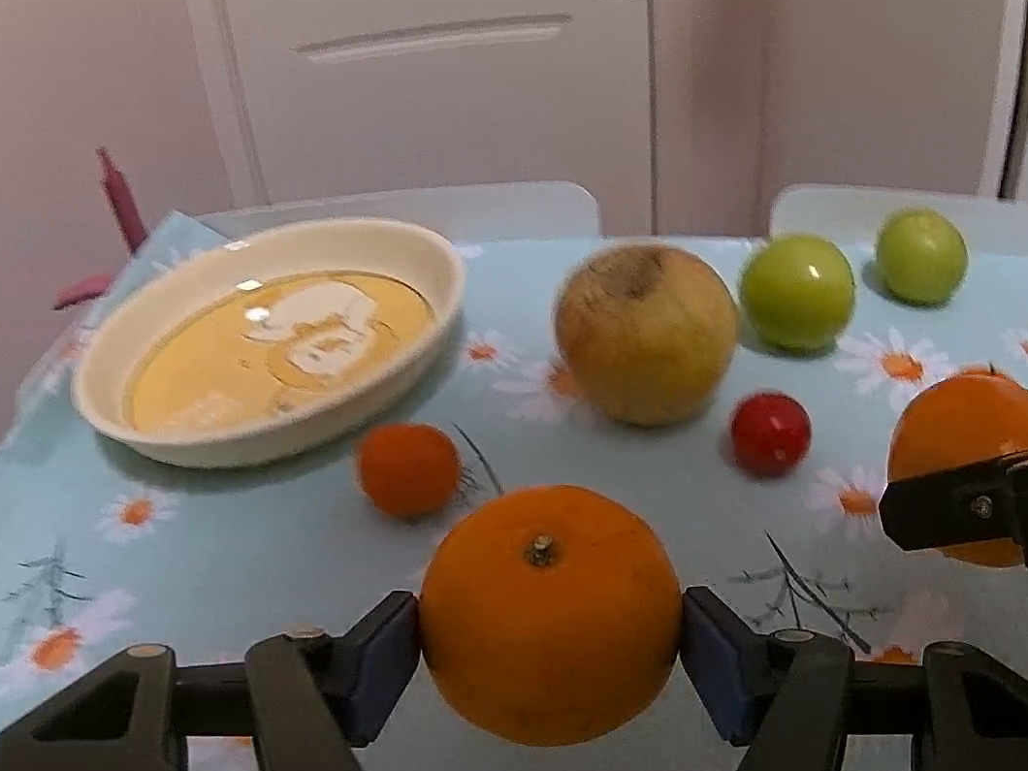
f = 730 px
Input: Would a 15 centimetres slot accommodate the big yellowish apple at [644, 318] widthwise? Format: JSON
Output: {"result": true}
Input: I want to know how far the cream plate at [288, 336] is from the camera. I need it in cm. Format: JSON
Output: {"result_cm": 35.8}
